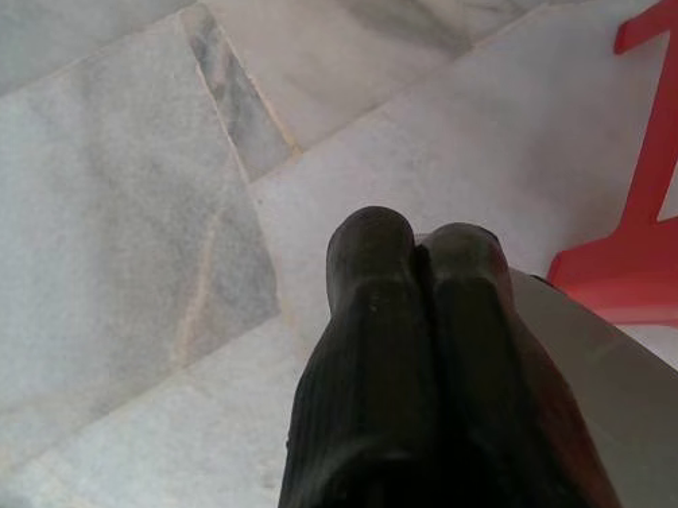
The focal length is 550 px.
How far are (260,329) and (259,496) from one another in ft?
0.496

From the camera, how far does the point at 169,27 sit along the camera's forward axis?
0.560 m

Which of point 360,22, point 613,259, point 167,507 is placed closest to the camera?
point 613,259

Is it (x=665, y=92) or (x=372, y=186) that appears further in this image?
(x=372, y=186)

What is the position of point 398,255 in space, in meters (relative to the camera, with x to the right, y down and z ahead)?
(0.008, 0.000, 0.081)

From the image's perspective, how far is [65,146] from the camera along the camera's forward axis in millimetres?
548

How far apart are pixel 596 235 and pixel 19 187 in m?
0.572

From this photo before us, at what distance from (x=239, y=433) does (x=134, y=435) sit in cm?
9.5

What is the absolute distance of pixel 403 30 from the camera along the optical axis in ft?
1.852

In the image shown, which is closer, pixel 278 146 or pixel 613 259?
pixel 613 259

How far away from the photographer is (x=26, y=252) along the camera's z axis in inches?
21.19

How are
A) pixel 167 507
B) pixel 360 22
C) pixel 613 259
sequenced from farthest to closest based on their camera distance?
pixel 360 22 → pixel 167 507 → pixel 613 259

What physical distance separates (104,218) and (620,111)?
538 mm

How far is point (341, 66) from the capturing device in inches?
22.02

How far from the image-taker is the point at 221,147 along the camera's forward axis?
1.802 ft

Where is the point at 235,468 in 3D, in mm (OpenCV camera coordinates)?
(-96, 197, 520)

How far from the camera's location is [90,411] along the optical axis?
0.524 m

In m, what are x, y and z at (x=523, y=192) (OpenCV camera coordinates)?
(0.187, -0.063, 0.550)

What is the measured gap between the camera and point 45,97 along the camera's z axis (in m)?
0.553

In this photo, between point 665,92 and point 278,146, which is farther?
point 278,146

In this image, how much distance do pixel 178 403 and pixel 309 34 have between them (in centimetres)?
38.6

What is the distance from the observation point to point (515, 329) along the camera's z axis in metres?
0.067

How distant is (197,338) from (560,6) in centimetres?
51.2
